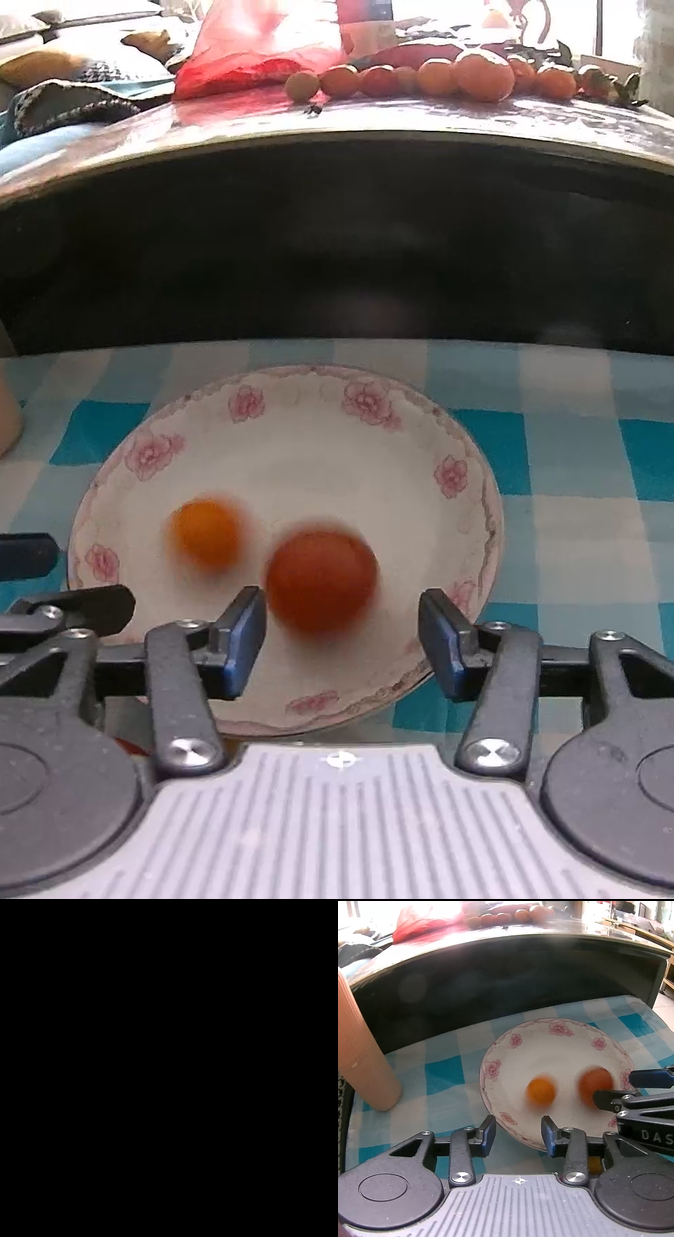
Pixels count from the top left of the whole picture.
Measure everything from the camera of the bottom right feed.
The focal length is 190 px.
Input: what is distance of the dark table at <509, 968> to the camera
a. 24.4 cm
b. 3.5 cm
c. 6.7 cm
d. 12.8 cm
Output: a. 24.4 cm
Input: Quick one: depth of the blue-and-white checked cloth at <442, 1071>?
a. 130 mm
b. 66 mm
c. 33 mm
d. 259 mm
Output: d. 259 mm
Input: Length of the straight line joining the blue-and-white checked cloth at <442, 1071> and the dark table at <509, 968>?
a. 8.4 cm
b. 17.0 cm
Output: b. 17.0 cm
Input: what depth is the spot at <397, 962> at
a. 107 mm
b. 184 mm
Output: b. 184 mm
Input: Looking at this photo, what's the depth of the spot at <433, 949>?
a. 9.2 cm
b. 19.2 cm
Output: b. 19.2 cm
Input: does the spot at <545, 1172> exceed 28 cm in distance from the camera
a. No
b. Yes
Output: a. No
